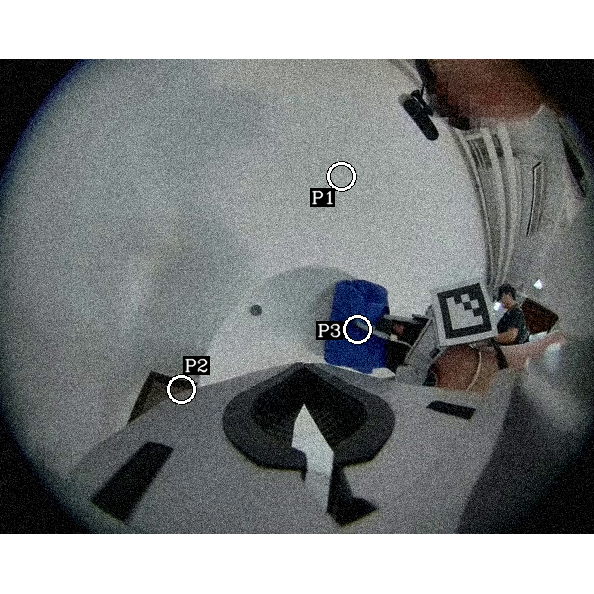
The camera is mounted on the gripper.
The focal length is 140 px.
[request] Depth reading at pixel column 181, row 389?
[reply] 54.0 centimeters
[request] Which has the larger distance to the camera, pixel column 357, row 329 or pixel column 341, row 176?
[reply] Pixel column 341, row 176
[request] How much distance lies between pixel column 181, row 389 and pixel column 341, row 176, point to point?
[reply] 125.1 centimeters
